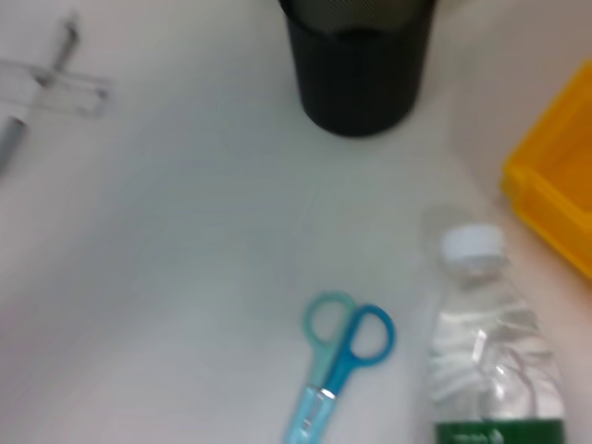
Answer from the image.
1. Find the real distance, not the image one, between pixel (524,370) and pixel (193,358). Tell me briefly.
About 17.6 centimeters, straight-line.
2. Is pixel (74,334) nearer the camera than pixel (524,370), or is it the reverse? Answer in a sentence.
The closer one is pixel (524,370).
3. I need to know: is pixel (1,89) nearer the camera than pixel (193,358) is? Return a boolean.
false
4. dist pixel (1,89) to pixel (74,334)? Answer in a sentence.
The distance is about 18.9 centimeters.
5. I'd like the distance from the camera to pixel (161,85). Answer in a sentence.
Its depth is about 38.5 centimeters.
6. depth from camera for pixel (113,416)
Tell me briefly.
Roughly 31.4 centimeters.
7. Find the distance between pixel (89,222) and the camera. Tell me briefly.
Roughly 35.6 centimeters from the viewpoint.
